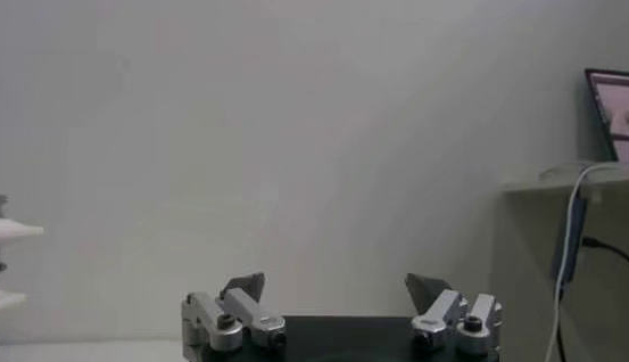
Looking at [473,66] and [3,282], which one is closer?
[3,282]

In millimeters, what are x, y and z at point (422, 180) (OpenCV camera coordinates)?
(213, -1, 733)

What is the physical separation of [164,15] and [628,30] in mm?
1019

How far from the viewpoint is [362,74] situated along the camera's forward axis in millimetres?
723

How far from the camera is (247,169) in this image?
2.181ft

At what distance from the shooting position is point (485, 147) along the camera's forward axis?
0.767 metres

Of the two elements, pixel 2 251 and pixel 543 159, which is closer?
pixel 2 251

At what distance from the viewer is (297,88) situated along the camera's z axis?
27.37 inches

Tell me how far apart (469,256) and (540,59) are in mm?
462

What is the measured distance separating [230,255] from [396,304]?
326mm

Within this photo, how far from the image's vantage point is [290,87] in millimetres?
693

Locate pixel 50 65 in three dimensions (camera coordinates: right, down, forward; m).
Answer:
(-0.433, -0.189, 0.617)

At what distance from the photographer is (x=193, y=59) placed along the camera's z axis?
662 mm

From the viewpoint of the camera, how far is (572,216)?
539 mm

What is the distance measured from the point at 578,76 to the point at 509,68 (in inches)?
7.10

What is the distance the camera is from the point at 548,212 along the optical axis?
0.783 metres

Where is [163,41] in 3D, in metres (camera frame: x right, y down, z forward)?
(-0.263, -0.241, 0.654)

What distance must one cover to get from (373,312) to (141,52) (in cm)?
62.1

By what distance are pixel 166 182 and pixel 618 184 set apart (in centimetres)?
71.3

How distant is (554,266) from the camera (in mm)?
533
